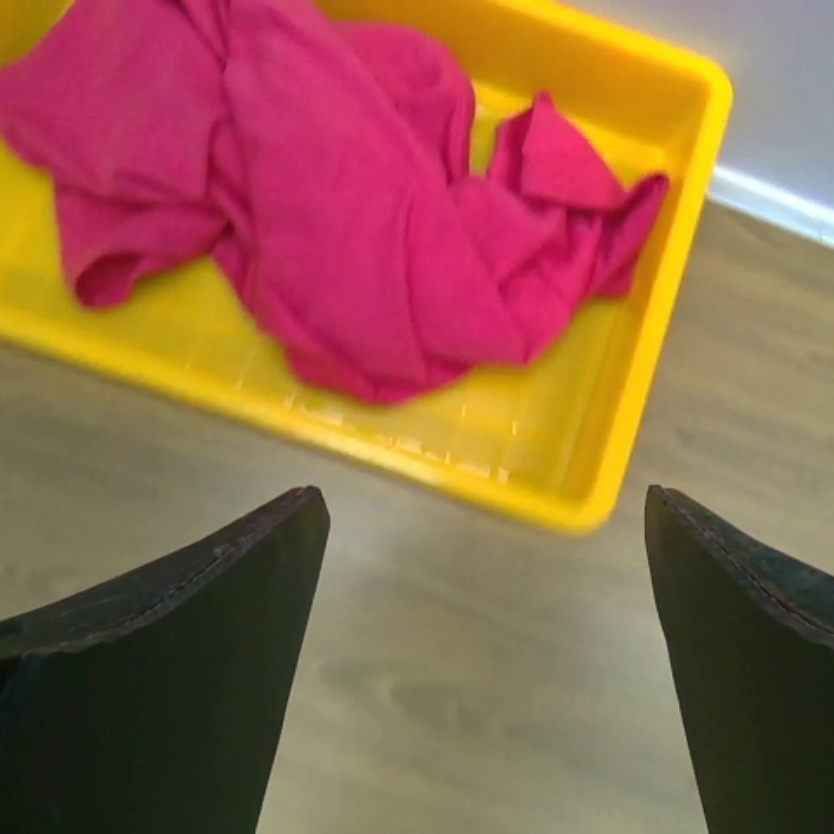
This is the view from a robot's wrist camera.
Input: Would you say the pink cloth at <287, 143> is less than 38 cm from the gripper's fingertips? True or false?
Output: True.
